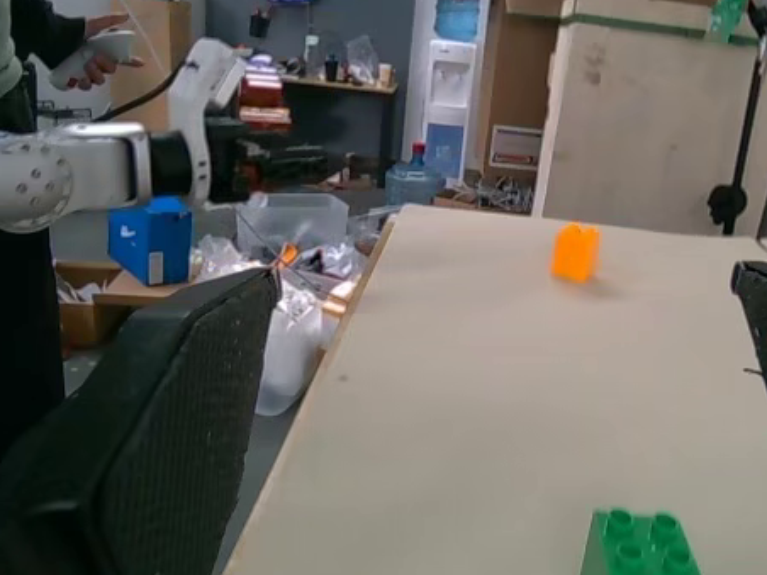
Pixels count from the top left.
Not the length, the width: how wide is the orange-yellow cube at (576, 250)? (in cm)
Just about 3.9 cm.
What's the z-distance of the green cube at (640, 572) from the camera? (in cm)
The depth is 21.1 cm.
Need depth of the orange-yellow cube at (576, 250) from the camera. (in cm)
It's roughly 57.1 cm from the lens.
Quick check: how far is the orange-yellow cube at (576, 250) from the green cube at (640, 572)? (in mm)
Around 373 mm.
